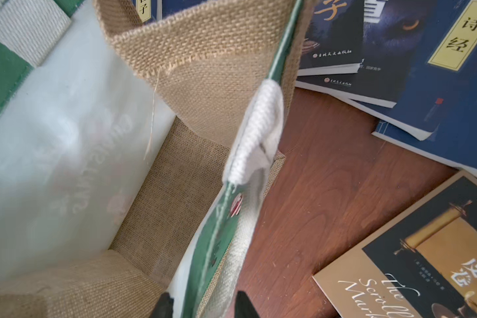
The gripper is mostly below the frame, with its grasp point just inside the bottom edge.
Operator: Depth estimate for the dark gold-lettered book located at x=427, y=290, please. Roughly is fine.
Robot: I'd estimate 24 cm.
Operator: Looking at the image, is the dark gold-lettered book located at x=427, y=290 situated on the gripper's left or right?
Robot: Right!
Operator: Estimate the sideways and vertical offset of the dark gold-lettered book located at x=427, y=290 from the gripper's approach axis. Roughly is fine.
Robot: You'd move 23 cm to the right and 12 cm down.
